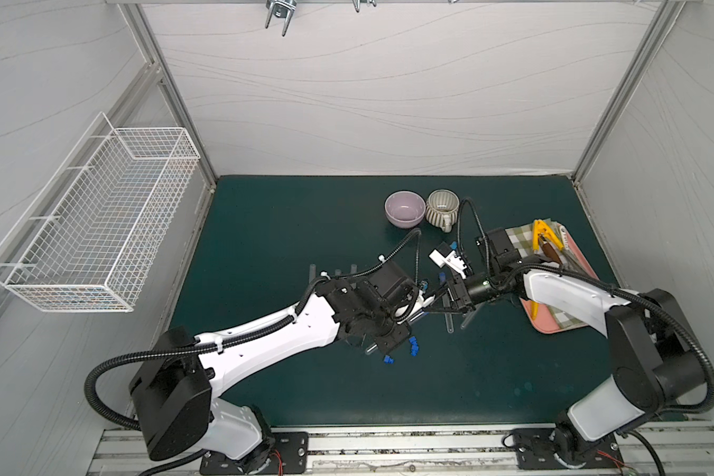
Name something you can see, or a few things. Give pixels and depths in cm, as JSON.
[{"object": "pink tray", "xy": [548, 240], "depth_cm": 106.0}, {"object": "yellow tongs", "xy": [539, 227], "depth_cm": 106.6}, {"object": "aluminium base rail", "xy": [350, 456], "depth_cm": 76.0}, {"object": "grey ribbed mug", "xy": [443, 206], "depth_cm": 107.0}, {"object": "checked cloth", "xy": [523, 234], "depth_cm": 108.3}, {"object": "test tube ten", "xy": [468, 315], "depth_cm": 92.7}]
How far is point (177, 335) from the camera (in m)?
0.446
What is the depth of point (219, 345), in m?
0.441
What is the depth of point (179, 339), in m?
0.443
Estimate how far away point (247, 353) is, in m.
0.459
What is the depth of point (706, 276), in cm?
79.2
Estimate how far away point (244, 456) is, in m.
0.623
